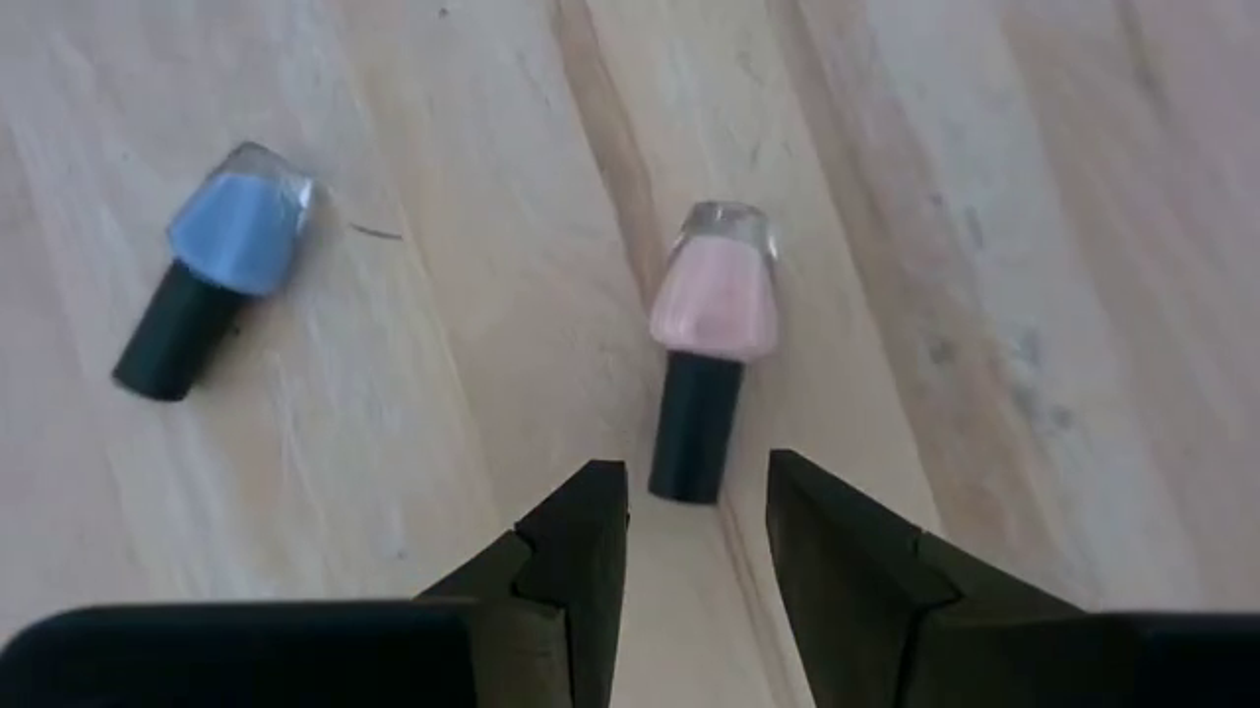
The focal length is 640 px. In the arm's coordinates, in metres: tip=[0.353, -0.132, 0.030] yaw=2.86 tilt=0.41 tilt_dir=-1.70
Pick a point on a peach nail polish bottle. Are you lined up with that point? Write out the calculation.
Peach nail polish bottle: at (703, 353)
Spot straight below the gripper: (692, 456)
Error right in the picture ≈ 0.002 m
Error up in the picture ≈ 0.021 m
Picture right, in the arm's axes = (cos(yaw), sin(yaw)) = (cos(2.86), sin(2.86)) = (-0.961, 0.278)
Picture up, in the arm's axes = (-sin(yaw), cos(yaw)) = (-0.278, -0.961)
Move = error right × picture right + error up × picture up = 0.002 × (-0.961, 0.278) + 0.021 × (-0.278, -0.961) = (-0.008, -0.020) m
New position = tip + move = (0.353, -0.132) + (-0.008, -0.020) = (0.345, -0.152) m
Distance to move = √((-0.008)² + (-0.020)²) = 0.022 m
Lined up (within 0.02 m)? 0.022 ≥ 0.02, so no
